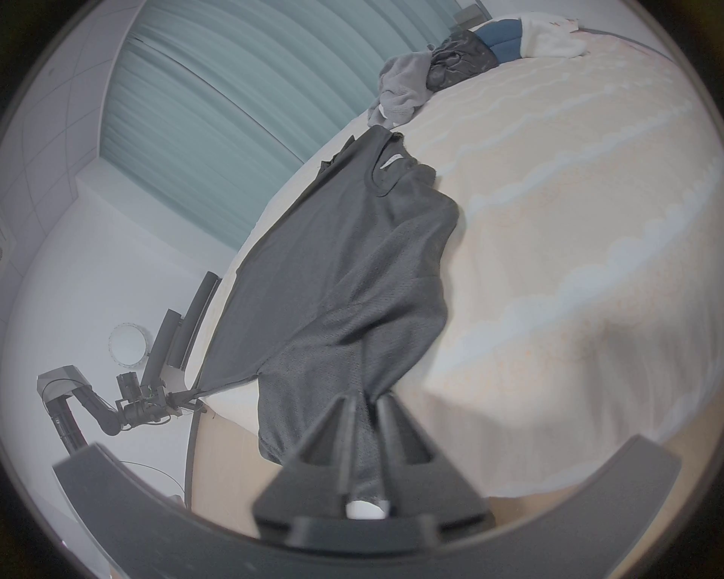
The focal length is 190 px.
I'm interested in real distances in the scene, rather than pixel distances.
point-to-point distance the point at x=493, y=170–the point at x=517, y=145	1.5 inches.
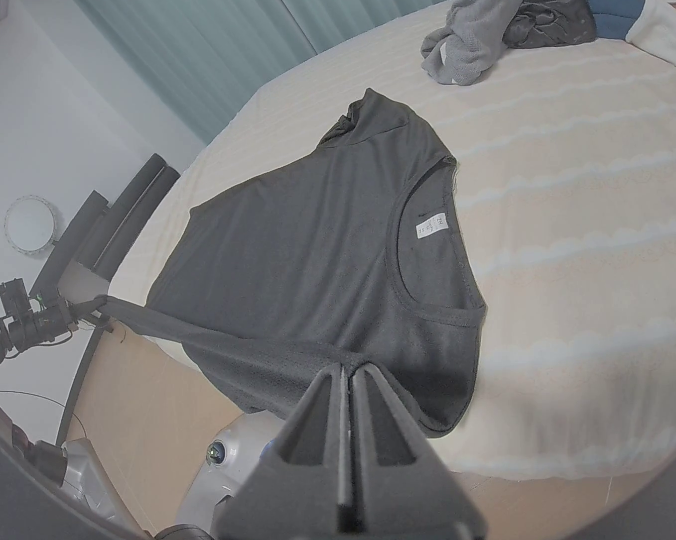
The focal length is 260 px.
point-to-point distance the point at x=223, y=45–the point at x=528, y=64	80.7 inches.
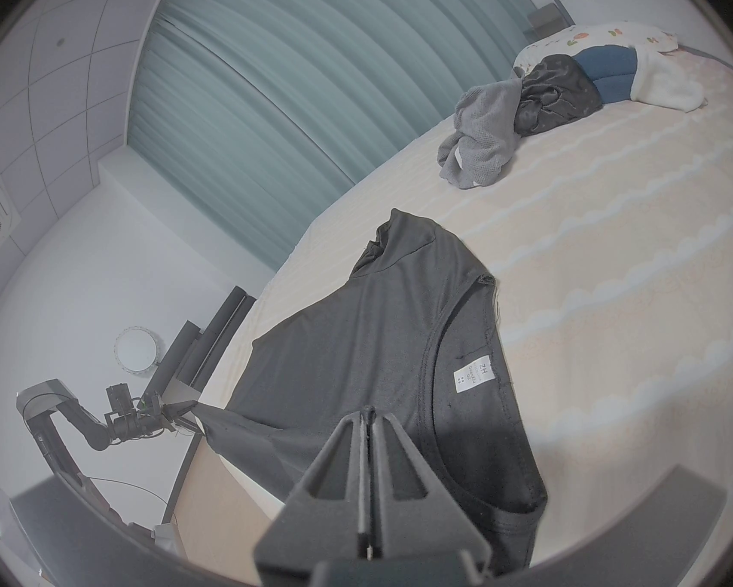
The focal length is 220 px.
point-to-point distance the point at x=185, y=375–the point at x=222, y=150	83.9 inches.
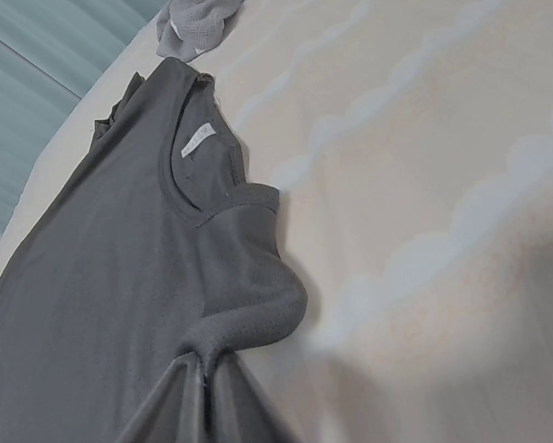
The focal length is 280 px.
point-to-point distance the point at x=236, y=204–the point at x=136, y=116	10.3 inches.
